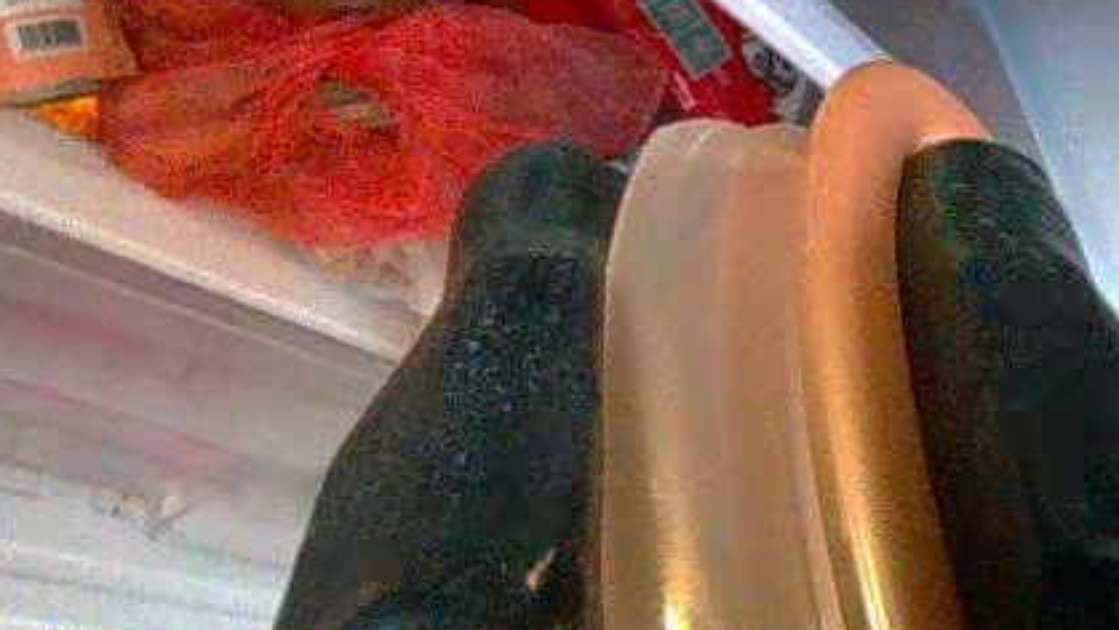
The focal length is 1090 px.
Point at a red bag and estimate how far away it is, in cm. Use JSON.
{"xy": [345, 129], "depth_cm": 36.8}
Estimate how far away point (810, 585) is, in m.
0.065
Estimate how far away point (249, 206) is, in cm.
37.1
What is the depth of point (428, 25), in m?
0.369
